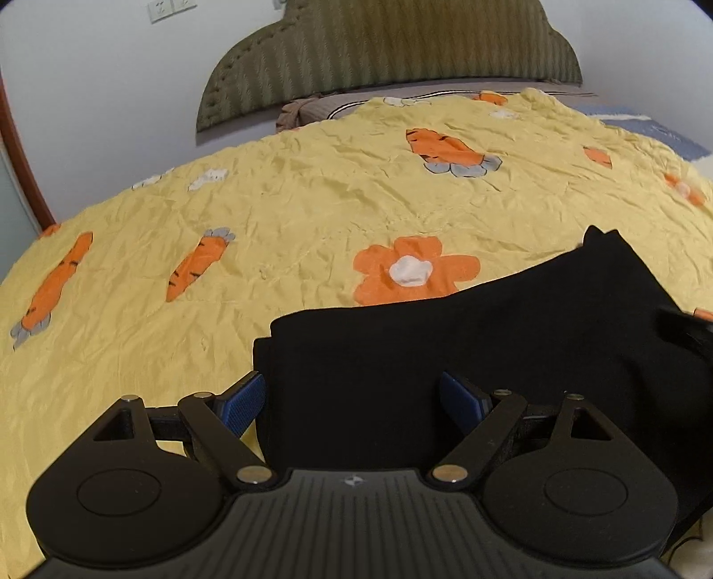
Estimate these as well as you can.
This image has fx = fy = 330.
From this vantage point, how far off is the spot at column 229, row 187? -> 415 millimetres.
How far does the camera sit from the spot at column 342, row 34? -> 944 millimetres.
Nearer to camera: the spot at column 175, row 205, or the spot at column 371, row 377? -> The spot at column 371, row 377.
